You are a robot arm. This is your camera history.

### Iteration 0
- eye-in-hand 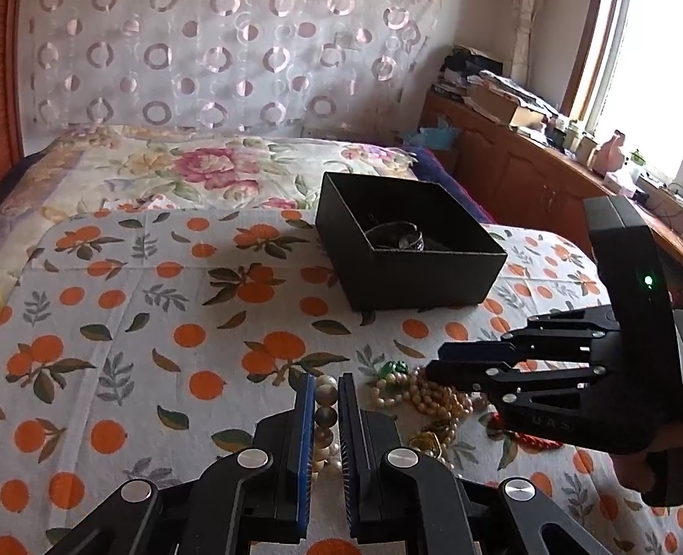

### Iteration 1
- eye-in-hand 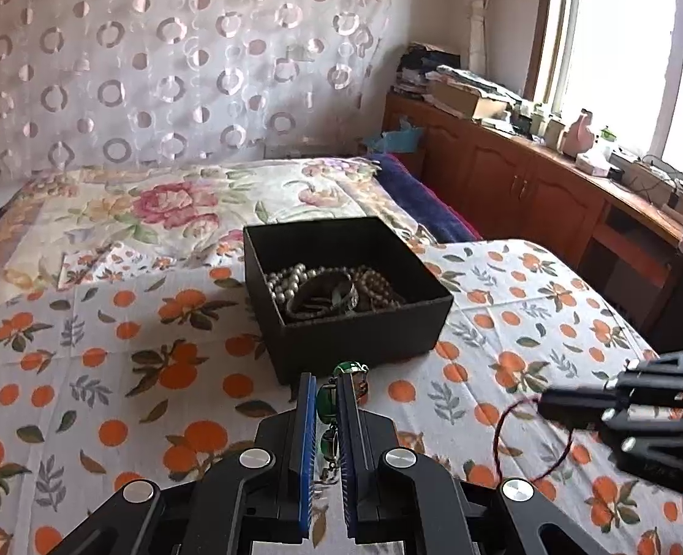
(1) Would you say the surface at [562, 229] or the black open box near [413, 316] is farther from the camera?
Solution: The surface at [562, 229]
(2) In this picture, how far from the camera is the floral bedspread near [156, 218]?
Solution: 956 millimeters
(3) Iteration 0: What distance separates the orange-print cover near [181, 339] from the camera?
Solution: 225 millimeters
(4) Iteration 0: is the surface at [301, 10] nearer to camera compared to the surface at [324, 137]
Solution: Yes
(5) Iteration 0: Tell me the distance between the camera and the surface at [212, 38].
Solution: 1590 millimeters
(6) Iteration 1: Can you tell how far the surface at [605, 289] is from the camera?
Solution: 1451 millimeters
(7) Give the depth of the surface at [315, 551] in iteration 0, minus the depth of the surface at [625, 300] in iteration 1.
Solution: -1212 millimeters
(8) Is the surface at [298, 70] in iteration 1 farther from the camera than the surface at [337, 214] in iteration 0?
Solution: Yes
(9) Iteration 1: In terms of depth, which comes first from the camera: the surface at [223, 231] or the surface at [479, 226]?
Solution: The surface at [223, 231]
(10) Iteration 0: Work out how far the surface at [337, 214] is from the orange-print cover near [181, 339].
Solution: 159 millimeters
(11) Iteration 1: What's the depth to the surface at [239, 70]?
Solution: 1741 millimeters
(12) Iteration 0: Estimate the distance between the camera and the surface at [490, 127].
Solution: 1727 millimeters
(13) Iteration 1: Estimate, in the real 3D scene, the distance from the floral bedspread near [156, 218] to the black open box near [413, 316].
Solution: 922 millimeters
